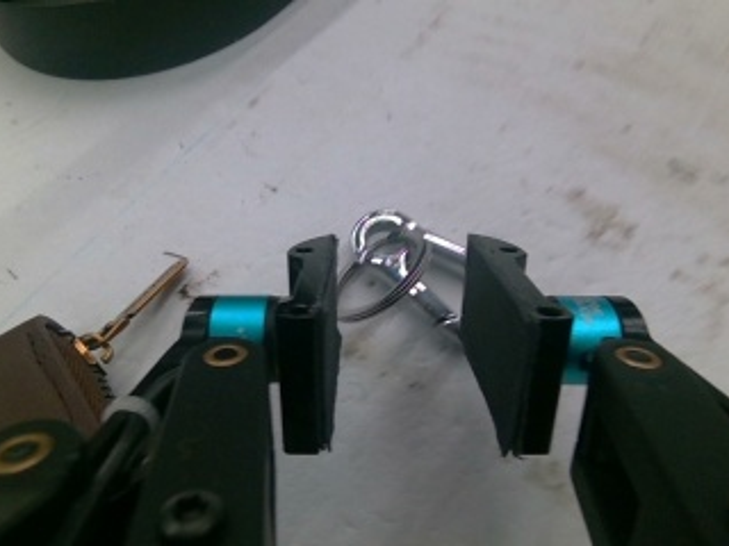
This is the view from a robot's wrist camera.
depth from camera for the point at 64,199
Answer in inches. No need to be exact. Somewhere near 6 inches.
Along the viewing direction, how far away is the point at 21,126 in inches? No need to be exact. Around 7 inches.
What's the camera's distance to the point at 322,110 in inches? No need to be exact. Depth: 7 inches.
Give me the depth of the point at 231,35. Answer in inches. No need to be exact. Its depth is about 7 inches.
